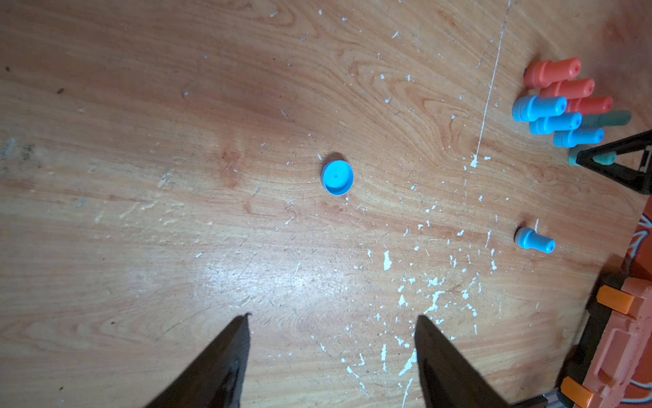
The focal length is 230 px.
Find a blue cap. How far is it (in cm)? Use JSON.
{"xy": [338, 172], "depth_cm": 18.6}
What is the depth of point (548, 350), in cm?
42.4
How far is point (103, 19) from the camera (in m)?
0.120
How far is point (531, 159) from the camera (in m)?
0.289
